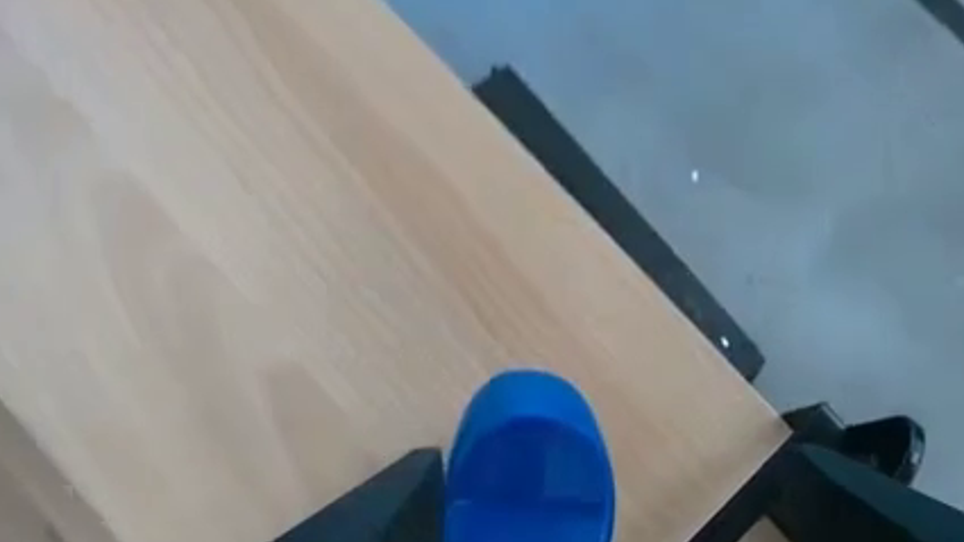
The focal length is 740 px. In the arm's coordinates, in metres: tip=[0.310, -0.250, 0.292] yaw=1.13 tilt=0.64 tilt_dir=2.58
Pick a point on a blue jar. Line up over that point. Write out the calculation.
Blue jar: at (527, 511)
Going straight down, the gripper lands at: (582, 503)
Gap right in the picture ≈ -0.013 m
Gap up in the picture ≈ -0.002 m
Picture right, in the arm's axes = (cos(yaw), sin(yaw)) = (cos(1.13), sin(1.13)) = (0.427, 0.904)
Picture up, in the arm's axes = (-sin(yaw), cos(yaw)) = (-0.904, 0.427)
Move = gap right × picture right + gap up × picture up = -0.013 × (0.427, 0.904) + (-0.002) × (-0.904, 0.427) = (-0.004, -0.013) m
Goal = tip + move = (0.310, -0.250) + (-0.004, -0.013) = (0.306, -0.263) m
Distance to move = √((-0.004)² + (-0.013)²) = 0.014 m
Lined up already (within 0.02 m)? 0.014 < 0.02, so yes
